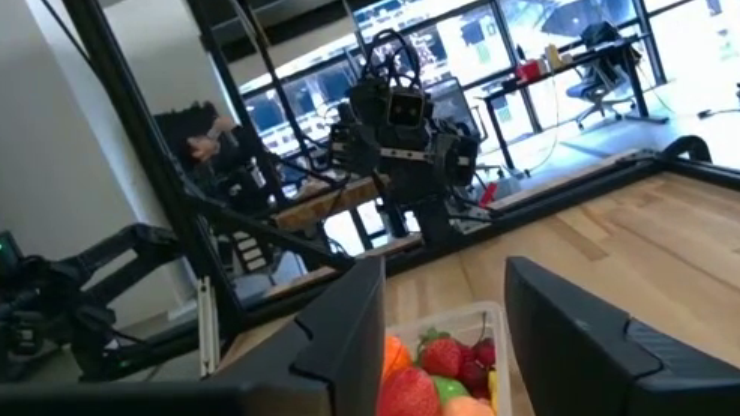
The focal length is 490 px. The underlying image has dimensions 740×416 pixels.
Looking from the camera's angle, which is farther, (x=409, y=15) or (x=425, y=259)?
(x=409, y=15)

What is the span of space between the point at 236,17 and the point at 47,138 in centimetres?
215.3

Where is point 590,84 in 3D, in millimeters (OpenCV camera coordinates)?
(1899, -1060, 4033)

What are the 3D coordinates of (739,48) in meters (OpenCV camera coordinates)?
(3.095, -1.334, 3.787)

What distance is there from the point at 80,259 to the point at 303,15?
13.339 ft

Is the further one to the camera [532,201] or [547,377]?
[532,201]

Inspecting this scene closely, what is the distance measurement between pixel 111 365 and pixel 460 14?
4128 mm

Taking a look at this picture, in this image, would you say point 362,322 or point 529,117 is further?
point 529,117

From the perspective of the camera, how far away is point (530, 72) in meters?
4.031

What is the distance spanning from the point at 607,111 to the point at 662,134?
816mm

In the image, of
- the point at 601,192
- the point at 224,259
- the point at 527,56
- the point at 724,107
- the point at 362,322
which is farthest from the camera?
the point at 527,56

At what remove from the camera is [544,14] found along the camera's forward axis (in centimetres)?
413.3

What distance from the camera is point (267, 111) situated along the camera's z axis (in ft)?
13.094

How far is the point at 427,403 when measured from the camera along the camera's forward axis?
325mm

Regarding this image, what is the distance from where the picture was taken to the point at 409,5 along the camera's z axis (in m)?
4.319

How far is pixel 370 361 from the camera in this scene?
0.265 feet

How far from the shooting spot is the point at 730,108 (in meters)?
3.329

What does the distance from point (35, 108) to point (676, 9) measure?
5.123 metres

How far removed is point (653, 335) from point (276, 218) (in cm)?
182.9

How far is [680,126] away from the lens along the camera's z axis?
338.4 cm

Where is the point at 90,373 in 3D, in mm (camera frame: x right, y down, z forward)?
(-450, 267, 837)

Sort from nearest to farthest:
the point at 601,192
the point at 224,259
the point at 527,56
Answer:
the point at 601,192 < the point at 224,259 < the point at 527,56

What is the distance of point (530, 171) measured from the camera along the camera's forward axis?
3.697 meters
